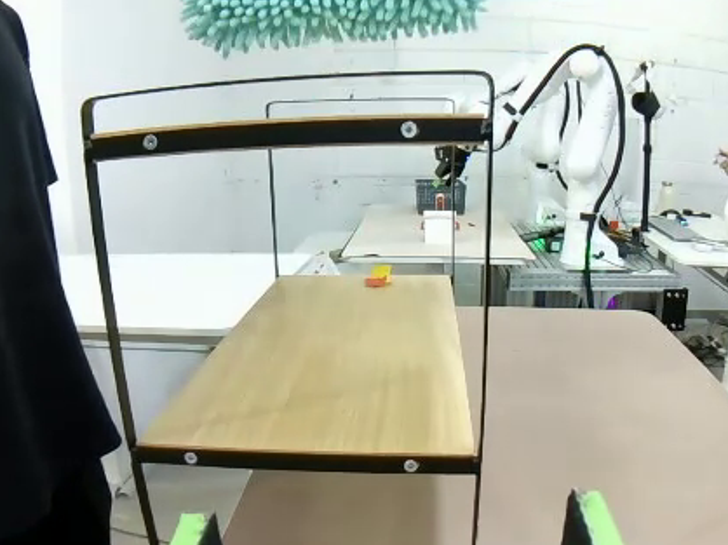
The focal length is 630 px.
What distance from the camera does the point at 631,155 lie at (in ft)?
9.891

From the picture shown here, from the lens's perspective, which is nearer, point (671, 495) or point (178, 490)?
point (671, 495)

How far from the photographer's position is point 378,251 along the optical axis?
197.6 cm

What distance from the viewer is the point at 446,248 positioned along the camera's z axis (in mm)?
2051

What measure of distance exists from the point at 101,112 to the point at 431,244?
47.42 inches

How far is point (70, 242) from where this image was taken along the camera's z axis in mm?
1831

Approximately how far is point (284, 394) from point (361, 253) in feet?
5.193

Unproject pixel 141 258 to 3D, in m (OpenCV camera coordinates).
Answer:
(-0.592, -0.044, 1.617)

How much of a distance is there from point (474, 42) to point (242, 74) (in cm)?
129.2

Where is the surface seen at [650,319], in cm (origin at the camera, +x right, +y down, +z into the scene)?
(50.9, 7.5, 103.9)

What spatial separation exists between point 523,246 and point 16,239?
1732 mm

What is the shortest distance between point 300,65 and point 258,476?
3108 mm

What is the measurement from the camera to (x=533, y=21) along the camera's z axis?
3.240 m

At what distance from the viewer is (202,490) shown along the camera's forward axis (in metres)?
2.009

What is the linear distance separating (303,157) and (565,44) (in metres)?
1.606

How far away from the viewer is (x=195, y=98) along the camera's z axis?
9.536 feet

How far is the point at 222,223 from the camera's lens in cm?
331.2

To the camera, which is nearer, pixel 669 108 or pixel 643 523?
pixel 643 523

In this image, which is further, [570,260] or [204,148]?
[570,260]

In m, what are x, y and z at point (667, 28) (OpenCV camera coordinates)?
(1.736, -1.426, 3.154)

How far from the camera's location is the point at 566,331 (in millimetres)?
987

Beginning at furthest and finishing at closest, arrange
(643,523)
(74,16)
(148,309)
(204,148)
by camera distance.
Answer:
1. (74,16)
2. (148,309)
3. (643,523)
4. (204,148)

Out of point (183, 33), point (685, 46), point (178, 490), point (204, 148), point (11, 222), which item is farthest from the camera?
point (685, 46)
